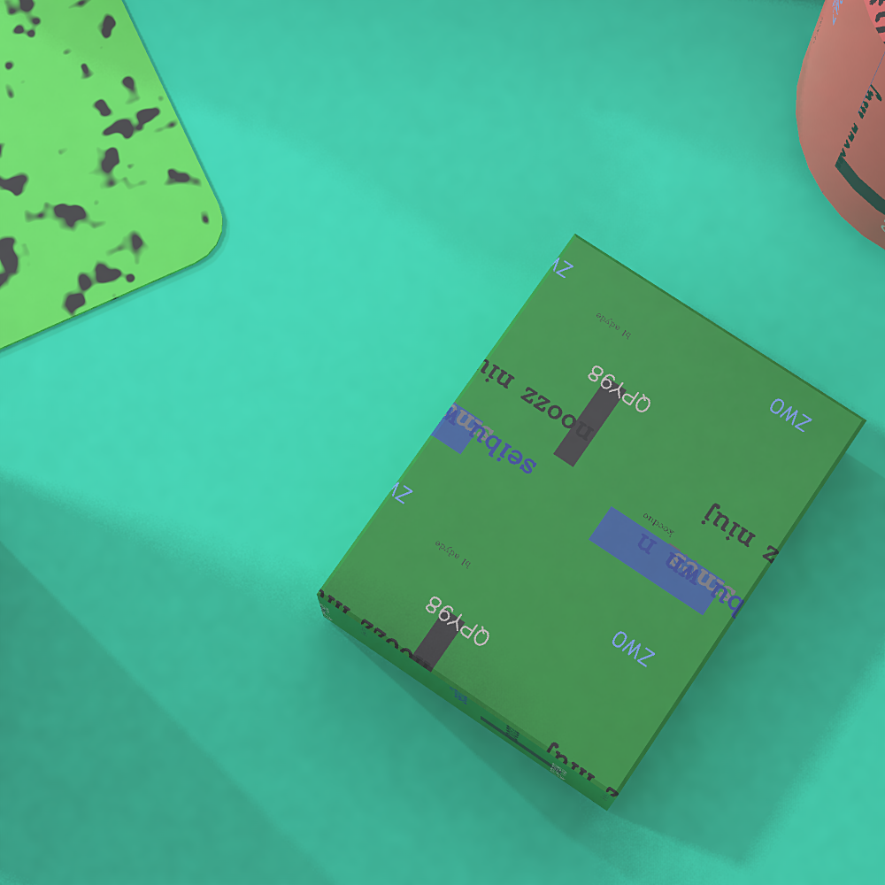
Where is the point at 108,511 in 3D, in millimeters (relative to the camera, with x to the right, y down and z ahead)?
(-71, 15, 463)

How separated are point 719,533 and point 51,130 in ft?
0.572

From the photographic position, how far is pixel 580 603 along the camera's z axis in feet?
1.416

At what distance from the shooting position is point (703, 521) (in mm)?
436

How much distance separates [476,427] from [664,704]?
0.067 m

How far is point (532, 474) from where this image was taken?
43.8 cm

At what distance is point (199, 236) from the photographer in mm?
478

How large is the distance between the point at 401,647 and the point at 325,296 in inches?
3.45

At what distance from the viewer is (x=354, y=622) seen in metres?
0.435

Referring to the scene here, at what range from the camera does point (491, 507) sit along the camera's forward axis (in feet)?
1.432

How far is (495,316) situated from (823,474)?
0.269 ft

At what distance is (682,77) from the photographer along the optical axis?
48.9cm

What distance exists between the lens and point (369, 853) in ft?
1.458

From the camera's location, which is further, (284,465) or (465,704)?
(284,465)

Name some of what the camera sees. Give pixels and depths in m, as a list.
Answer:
- box (588,519): 0.436 m

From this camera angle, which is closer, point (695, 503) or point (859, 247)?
point (695, 503)

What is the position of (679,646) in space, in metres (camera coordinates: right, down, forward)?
(0.047, 0.040, 0.429)
